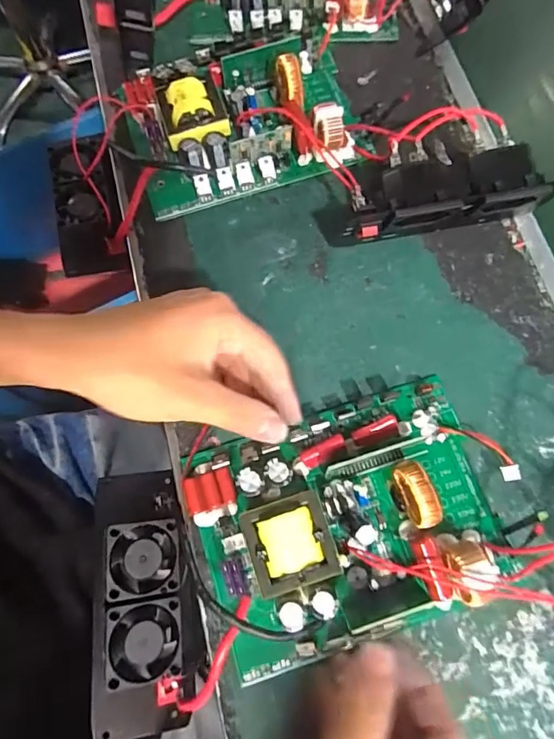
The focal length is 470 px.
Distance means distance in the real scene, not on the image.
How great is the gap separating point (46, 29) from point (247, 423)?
1.395 metres

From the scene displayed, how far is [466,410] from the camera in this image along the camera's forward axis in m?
0.299

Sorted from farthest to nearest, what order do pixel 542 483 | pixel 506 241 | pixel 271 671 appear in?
pixel 506 241, pixel 542 483, pixel 271 671

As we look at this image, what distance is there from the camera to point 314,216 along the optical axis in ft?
1.130

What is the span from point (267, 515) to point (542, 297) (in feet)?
0.778

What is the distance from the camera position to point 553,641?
10.29 inches

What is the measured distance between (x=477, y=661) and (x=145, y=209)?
357mm

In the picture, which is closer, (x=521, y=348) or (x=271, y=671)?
(x=271, y=671)

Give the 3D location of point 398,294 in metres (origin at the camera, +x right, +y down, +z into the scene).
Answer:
(0.083, -0.051, 0.323)

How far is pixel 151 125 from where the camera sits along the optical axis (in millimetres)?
349

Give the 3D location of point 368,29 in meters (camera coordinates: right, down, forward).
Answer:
(0.073, -0.273, 0.378)

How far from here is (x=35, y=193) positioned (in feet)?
2.638

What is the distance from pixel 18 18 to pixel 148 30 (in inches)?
45.86

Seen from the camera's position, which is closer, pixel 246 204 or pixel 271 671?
pixel 271 671

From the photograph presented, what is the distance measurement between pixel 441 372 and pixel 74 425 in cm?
34.6

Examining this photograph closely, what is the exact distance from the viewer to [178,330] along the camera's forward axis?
241 mm

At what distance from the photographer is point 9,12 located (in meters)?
1.123

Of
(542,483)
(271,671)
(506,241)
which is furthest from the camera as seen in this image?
(506,241)

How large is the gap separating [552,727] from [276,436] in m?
0.211

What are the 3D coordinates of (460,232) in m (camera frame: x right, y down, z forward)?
(0.131, -0.097, 0.335)

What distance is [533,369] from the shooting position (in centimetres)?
30.6

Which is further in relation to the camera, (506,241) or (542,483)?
(506,241)

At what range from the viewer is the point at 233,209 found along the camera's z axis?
34.8cm
